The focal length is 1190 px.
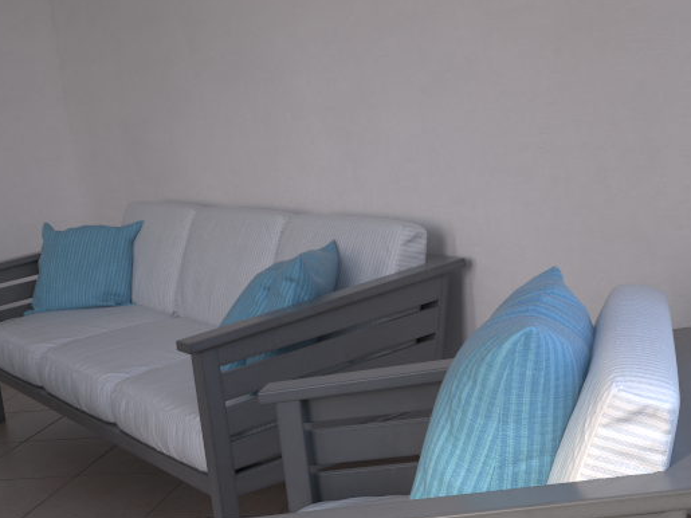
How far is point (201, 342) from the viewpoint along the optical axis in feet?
9.11

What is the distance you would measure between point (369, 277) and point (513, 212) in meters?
0.43

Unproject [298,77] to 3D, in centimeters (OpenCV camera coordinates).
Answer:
(-15, -58, 382)

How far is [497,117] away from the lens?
9.81ft

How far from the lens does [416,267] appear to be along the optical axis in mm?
3135

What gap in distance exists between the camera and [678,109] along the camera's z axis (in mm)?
2463

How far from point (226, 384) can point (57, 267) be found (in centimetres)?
191

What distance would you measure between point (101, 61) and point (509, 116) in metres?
2.80

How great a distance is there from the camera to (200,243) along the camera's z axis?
410cm

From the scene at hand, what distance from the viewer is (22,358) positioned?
4.13 m

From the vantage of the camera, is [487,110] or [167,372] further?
[167,372]

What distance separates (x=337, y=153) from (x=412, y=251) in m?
0.66

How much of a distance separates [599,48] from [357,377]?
0.98m

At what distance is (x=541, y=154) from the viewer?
2.87 metres

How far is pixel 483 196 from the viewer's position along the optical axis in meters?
3.10

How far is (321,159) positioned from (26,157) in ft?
7.84

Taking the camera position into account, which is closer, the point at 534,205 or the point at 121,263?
the point at 534,205

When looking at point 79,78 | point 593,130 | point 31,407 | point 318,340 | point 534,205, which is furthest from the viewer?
point 79,78

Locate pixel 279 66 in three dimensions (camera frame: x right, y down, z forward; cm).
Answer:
(-21, -63, 391)

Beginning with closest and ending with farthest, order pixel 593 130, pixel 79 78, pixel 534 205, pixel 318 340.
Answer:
pixel 593 130, pixel 534 205, pixel 318 340, pixel 79 78

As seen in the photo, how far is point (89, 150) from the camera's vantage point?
5.62 m

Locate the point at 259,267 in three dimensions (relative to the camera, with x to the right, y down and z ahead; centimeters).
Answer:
(-26, 3, 373)

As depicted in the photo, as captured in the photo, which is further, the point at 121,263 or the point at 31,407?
the point at 31,407
